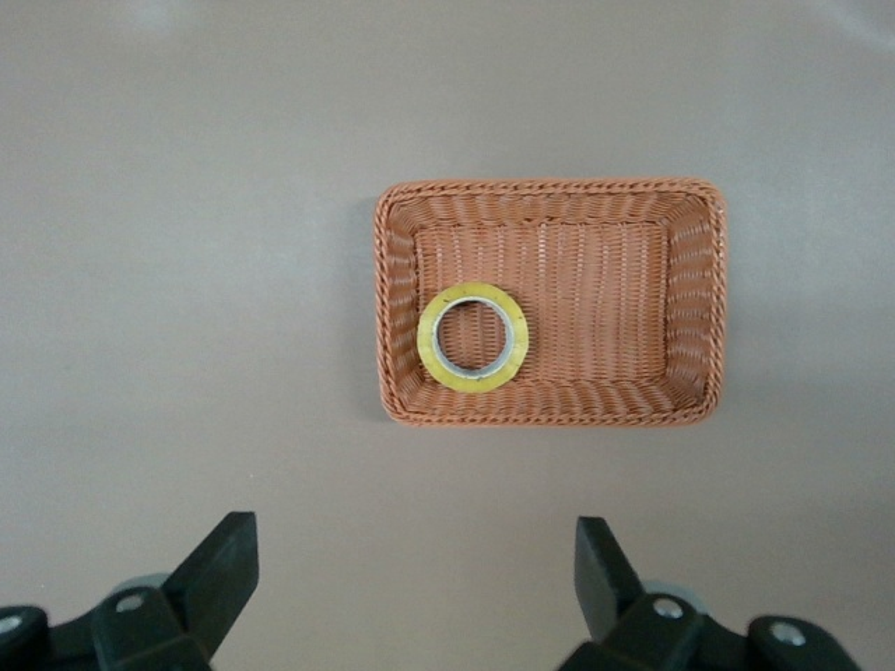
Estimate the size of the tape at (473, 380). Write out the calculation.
Physical size ~ 11.4 cm
Edge pixels: (417, 337), (527, 337)
Apparent size = 527 - 417 = 110 px
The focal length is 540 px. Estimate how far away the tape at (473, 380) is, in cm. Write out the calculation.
Distance = focal length * physical size / apparent size = 540 * 11.4 / 110 = 56.0 cm
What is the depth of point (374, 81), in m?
0.583
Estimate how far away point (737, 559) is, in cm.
61.5
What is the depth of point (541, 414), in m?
0.557
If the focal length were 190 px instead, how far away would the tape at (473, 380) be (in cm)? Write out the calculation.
Distance = focal length * physical size / apparent size = 190 * 11.4 / 110 = 19.7 cm
